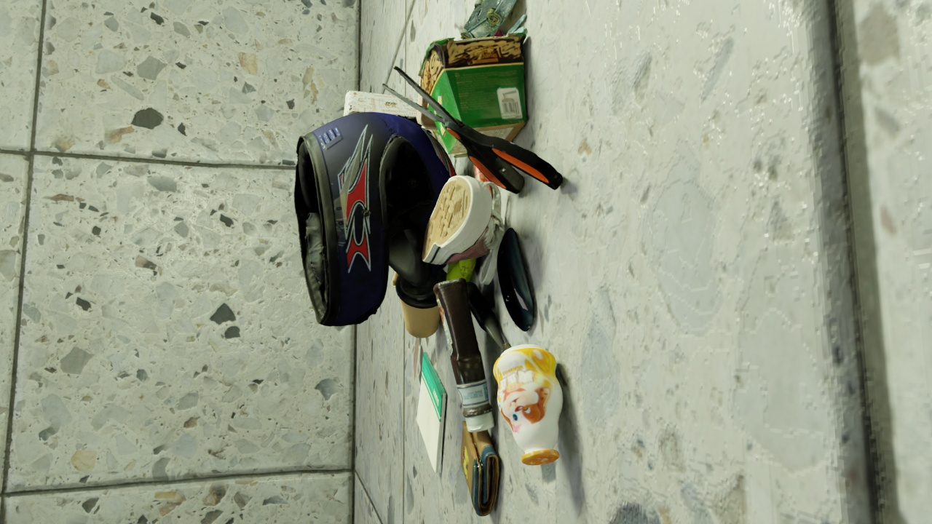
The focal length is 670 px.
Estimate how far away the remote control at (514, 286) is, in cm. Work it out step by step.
Opposite edges: (505, 232), (529, 330)
True size across the line of sight ≈ 11.6 cm
Apparent size = sqrt((529 - 505)^2 + (330 - 232)^2) = 101 px
Distance from the camera = focal length * true size / apparent size = 670 * 11.6 / 101 = 77.0 cm
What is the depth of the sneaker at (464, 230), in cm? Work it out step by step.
Opposite edges: (470, 176), (446, 266)
True size across the line of sight ≈ 11.5 cm
Apparent size = sqrt((470 - 446)^2 + (266 - 176)^2) = 93 px
Distance from the camera = focal length * true size / apparent size = 670 * 11.5 / 93 = 82.8 cm
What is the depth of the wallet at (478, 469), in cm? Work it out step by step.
Opposite edges: (477, 432), (486, 515)
True size across the line of sight ≈ 11.1 cm
Apparent size = sqrt((486 - 477)^2 + (515 - 432)^2) = 83 px
Distance from the camera = focal length * true size / apparent size = 670 * 11.1 / 83 = 89.6 cm
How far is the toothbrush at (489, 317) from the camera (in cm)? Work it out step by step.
Opposite edges: (466, 283), (504, 351)
True size across the line of sight ≈ 9.9 cm
Apparent size = sqrt((504 - 466)^2 + (351 - 283)^2) = 78 px
Distance from the camera = focal length * true size / apparent size = 670 * 9.9 / 78 = 85.0 cm
